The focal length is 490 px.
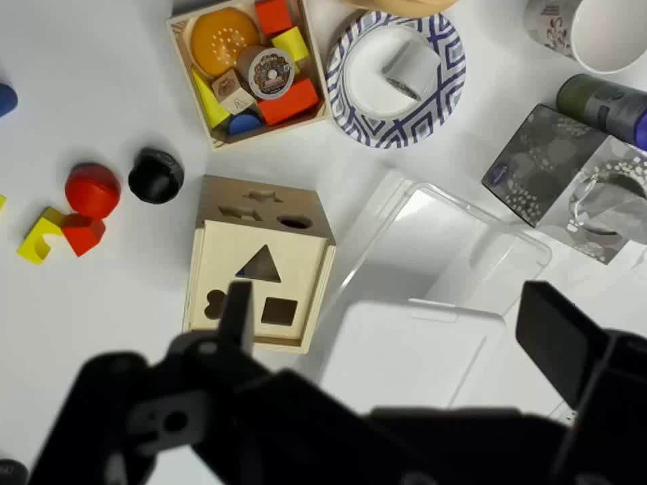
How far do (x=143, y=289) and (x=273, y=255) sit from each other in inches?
9.96

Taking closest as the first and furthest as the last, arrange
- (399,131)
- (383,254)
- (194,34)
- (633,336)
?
1. (633,336)
2. (194,34)
3. (399,131)
4. (383,254)

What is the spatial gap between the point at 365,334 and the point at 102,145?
0.372 m

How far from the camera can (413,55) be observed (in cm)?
53.5

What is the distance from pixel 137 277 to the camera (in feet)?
2.110

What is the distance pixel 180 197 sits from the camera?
598mm

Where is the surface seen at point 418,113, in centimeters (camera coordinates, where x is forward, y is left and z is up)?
(58.1, -10.9, 14.9)

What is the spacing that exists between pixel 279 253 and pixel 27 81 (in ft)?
1.071

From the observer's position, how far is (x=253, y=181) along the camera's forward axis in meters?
0.600

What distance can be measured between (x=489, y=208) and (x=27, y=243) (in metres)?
0.588

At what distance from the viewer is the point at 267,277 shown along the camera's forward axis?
51.6cm

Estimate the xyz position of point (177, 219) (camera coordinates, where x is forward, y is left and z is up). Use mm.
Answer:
(612, 184, 28)

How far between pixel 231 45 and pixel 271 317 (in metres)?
0.290

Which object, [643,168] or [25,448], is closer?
[643,168]

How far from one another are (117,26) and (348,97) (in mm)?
254

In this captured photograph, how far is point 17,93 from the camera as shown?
1.683 ft

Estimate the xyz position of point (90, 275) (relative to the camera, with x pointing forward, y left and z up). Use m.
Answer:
(0.631, 0.306, -0.044)

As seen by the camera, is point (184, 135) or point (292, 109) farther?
point (184, 135)

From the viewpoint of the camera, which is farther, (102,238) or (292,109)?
(102,238)

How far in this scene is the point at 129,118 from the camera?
544 millimetres

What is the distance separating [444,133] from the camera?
0.613 metres

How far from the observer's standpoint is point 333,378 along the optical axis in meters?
0.595

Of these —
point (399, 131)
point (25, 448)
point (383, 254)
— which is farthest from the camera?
point (25, 448)
